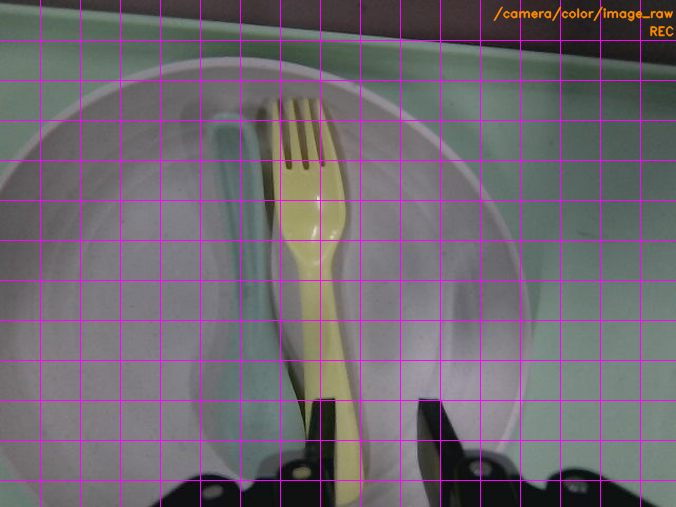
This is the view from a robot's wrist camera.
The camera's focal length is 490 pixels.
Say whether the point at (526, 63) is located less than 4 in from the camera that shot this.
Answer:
No
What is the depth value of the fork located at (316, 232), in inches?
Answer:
7.0
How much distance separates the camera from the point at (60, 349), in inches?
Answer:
7.5
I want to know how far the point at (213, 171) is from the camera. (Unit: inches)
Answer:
7.0
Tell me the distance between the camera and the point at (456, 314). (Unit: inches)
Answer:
7.6
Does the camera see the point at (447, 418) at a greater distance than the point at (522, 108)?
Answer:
No
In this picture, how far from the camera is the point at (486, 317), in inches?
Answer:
7.4
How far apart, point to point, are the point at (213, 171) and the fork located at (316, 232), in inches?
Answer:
1.7
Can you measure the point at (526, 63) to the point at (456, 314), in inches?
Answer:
3.8
